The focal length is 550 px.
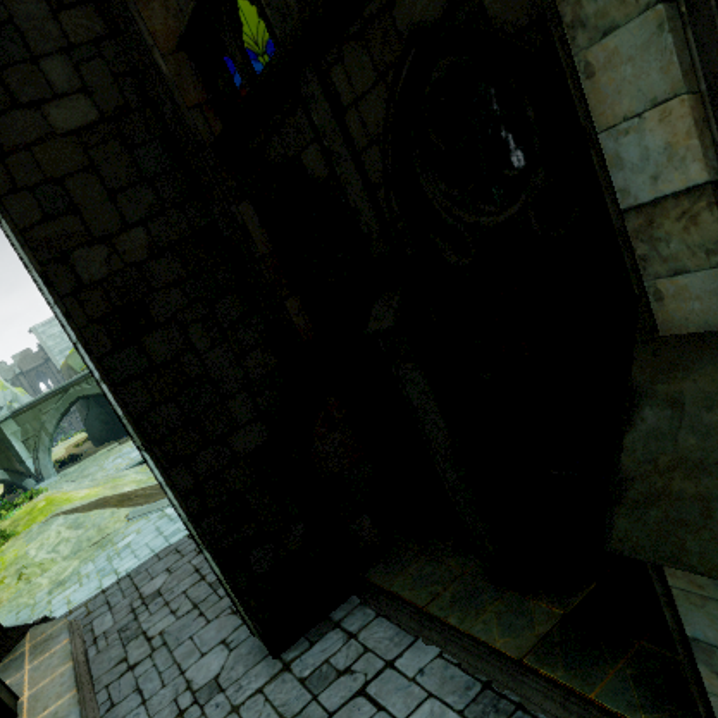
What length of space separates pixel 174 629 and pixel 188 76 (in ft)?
29.7

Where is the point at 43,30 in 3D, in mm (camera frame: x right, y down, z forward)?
(-3784, -3850, 6676)

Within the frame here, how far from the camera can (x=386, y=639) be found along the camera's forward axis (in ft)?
23.4

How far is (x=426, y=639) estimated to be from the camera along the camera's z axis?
22.5ft

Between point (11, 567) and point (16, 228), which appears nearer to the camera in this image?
point (16, 228)

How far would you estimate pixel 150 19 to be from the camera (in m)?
7.22

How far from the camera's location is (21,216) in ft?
20.8

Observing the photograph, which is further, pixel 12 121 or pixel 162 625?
pixel 162 625

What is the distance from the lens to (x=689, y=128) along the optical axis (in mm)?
3111

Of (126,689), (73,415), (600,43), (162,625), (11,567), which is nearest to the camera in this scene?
(600,43)

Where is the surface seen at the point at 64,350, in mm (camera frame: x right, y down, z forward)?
(-35010, -778, 62067)

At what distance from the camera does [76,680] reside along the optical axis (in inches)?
345

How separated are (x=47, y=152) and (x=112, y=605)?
9.83m

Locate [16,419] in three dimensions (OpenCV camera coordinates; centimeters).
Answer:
(-2089, 374, 3105)

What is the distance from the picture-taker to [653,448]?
3.57 m

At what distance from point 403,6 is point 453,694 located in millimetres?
6563

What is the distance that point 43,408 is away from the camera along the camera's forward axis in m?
31.9

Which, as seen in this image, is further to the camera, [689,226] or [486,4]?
[486,4]

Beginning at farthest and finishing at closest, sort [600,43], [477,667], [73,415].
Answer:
[73,415] → [477,667] → [600,43]

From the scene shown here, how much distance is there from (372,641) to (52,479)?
1230 inches

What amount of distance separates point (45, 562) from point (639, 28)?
1939 cm

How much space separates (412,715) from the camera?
5823 mm

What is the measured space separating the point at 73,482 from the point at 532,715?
2874 cm
